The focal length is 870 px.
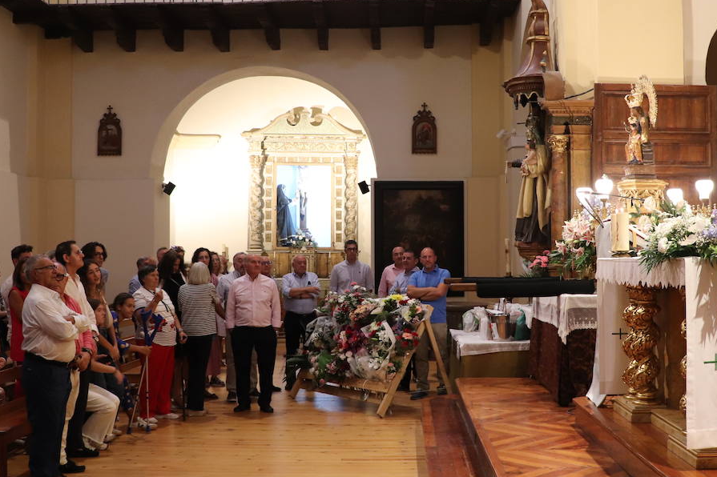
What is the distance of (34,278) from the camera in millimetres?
5133

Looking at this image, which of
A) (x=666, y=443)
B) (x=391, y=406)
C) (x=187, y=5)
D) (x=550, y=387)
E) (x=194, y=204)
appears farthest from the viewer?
(x=194, y=204)

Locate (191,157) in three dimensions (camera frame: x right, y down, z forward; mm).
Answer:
(-3079, -1496, 16024)

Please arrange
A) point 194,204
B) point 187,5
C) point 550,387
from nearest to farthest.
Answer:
point 550,387
point 187,5
point 194,204

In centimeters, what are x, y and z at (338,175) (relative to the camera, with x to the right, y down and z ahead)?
(-36, -115, 1587)

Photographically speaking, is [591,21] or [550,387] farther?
[591,21]

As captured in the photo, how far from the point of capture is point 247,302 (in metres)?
7.82

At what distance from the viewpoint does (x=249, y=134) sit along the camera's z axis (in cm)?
1587

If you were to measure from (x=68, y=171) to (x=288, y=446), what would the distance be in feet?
24.4

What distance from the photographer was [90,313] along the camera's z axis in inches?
244

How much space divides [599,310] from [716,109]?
12.0 feet

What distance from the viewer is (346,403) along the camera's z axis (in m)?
8.41

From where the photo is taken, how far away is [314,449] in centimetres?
649

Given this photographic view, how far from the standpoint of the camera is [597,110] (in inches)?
306

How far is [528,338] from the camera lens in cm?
812

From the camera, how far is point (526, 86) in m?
8.22

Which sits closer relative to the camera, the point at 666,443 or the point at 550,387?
the point at 666,443

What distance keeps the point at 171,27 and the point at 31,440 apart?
26.1ft

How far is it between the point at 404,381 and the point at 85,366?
14.5 feet

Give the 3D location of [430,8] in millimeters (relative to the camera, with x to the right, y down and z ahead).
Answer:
(961, -3064, 11509)

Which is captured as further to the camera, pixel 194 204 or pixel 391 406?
pixel 194 204

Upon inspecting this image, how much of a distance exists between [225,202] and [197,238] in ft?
2.81

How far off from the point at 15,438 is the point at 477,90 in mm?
8466
